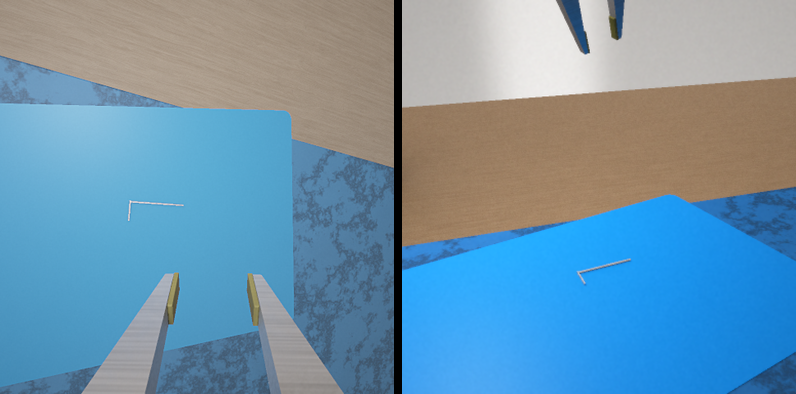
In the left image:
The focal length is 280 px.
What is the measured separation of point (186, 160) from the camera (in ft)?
1.36

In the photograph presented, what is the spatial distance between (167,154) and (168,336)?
0.28 meters

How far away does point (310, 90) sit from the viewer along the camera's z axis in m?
1.20

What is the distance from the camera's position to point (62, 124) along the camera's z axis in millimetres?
370

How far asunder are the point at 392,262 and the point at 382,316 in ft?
0.36

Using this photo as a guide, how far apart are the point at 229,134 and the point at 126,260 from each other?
24.4 centimetres

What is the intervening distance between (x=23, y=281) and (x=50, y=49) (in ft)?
2.84

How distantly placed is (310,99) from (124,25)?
2.643ft

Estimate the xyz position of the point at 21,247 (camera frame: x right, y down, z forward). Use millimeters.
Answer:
(-229, 66, 369)

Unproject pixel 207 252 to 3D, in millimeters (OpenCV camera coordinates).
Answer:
(16, 87, 434)

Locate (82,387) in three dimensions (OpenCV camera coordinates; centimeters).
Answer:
(-16.4, 27.3, 40.2)

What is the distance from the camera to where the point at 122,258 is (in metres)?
0.40

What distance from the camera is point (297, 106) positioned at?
1.18 m

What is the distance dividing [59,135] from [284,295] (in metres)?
0.43

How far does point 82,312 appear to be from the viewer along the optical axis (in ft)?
1.29

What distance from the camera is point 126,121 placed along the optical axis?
0.39 m

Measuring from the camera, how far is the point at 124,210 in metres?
0.40

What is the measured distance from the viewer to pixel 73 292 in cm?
38.9
